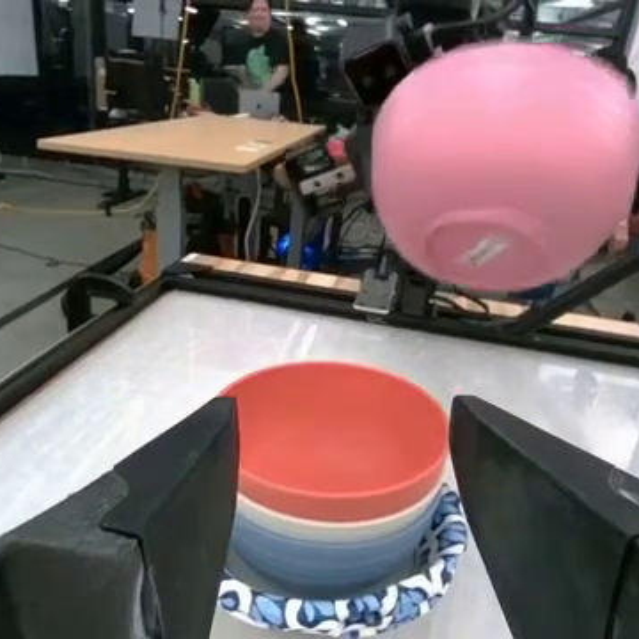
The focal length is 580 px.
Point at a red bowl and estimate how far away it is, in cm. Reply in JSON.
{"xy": [343, 426], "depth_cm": 41.1}
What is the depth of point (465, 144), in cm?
28.1
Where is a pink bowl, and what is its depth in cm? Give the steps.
Pixel: (508, 132)
Opposite edges: (373, 167), (638, 167)
Size in pixels = 638 - 373 = 265 px
True size: about 13.1 cm
Distance from the camera = focal length * true size / size in pixels = 580 * 13.1 / 265 = 28.7 cm
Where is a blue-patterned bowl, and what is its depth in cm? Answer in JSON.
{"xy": [382, 613], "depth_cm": 30.3}
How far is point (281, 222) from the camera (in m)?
2.655
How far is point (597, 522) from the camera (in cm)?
6.2
